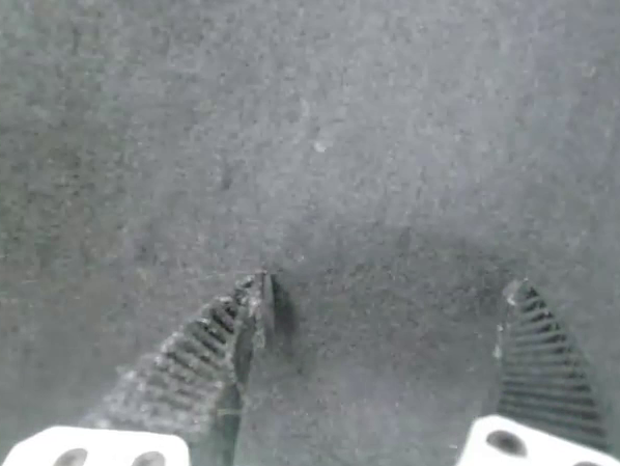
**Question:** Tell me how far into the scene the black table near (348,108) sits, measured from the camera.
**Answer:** 11.4 centimeters

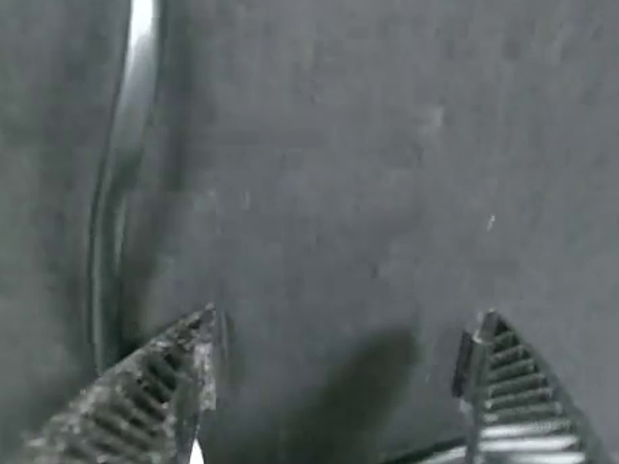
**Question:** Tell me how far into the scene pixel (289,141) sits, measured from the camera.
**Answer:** 12.2 centimeters

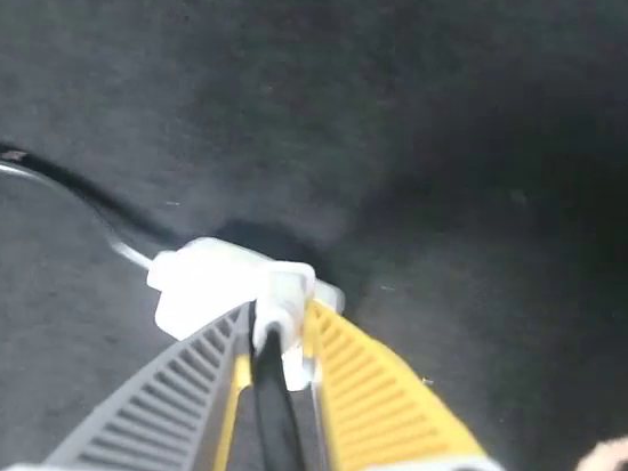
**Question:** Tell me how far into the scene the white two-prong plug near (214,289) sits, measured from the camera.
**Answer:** 14.8 centimeters

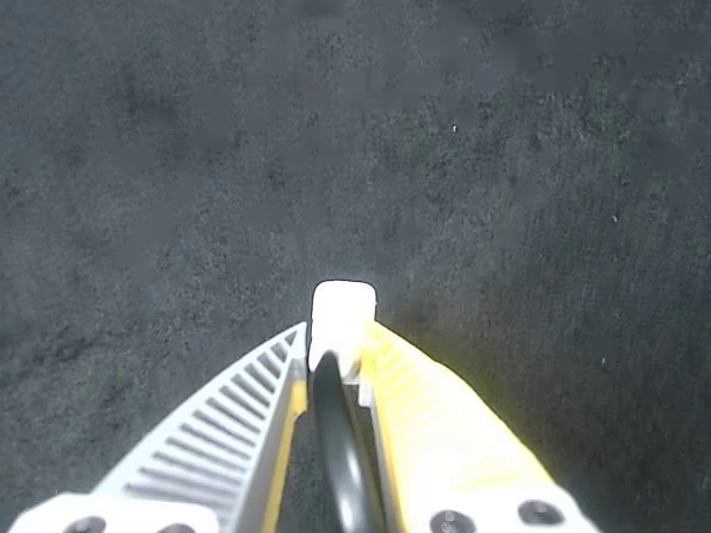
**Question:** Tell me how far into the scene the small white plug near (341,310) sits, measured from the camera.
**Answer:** 13.1 centimeters

